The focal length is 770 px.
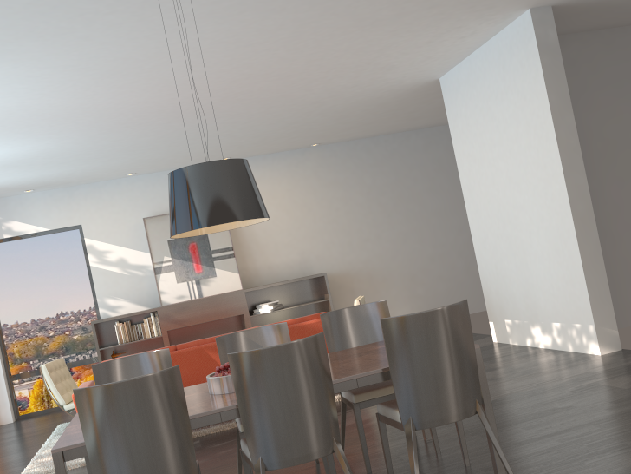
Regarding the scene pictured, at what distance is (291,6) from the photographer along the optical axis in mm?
5587

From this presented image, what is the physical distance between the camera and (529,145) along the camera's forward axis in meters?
7.26

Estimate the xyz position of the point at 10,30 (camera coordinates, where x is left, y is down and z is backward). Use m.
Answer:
(1.94, -1.31, -5.05)

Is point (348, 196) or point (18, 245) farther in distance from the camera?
point (348, 196)

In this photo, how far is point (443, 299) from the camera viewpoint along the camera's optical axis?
12.5 meters

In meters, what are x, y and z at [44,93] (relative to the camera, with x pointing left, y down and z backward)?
(2.25, -1.19, -6.55)

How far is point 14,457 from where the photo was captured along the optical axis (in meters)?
7.95

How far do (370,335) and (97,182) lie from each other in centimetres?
740

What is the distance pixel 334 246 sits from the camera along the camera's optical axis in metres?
12.2

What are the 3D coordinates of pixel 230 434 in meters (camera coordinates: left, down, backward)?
(0.74, 1.72, -6.70)

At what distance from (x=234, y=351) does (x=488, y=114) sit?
4.25 meters

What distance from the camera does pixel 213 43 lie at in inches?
240

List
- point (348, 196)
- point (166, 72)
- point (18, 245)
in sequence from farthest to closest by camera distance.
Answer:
point (348, 196) → point (18, 245) → point (166, 72)

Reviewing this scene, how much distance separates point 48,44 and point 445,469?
12.6 feet

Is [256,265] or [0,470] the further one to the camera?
[256,265]

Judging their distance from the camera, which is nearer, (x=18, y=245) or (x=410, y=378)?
(x=410, y=378)

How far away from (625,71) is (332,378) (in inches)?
232

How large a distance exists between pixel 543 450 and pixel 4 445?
6760mm

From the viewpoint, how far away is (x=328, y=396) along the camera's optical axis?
369 cm

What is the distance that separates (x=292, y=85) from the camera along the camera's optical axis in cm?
795

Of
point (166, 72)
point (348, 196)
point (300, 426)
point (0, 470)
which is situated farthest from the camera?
point (348, 196)

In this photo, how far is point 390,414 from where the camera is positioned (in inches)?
157

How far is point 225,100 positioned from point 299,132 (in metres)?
2.78
